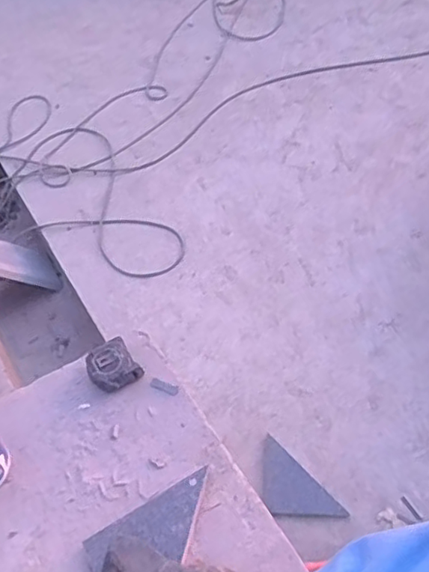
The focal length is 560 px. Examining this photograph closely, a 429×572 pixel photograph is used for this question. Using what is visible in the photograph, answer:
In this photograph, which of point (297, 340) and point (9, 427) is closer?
point (9, 427)

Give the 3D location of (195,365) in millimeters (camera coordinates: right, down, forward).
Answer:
(-57, 244, 1718)

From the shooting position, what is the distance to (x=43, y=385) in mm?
1026

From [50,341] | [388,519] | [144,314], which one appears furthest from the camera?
[50,341]

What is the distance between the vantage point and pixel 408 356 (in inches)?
66.49

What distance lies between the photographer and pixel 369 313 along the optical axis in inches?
72.19

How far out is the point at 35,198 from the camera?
2311mm

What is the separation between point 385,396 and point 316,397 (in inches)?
7.93

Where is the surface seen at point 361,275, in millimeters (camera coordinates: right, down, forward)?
(496, -37, 1895)

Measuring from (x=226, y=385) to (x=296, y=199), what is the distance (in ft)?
2.969

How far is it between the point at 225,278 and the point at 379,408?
2.207 feet

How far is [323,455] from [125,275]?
0.926 metres

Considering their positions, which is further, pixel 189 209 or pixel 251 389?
pixel 189 209

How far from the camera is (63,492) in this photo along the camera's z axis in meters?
0.884

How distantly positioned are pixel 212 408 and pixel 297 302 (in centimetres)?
48.5

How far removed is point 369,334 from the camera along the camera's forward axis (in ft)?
5.667

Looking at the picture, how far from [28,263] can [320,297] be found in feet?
3.660

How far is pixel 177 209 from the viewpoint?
2216 millimetres

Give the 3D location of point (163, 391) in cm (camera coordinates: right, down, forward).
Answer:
(-8.9, 18.5, 98.5)

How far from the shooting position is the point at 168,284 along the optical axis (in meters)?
1.952

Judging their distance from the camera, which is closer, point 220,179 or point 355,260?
point 355,260

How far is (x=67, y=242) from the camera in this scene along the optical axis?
2.133 metres

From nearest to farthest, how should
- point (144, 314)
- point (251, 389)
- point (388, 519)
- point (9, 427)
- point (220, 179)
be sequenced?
point (9, 427) < point (388, 519) < point (251, 389) < point (144, 314) < point (220, 179)
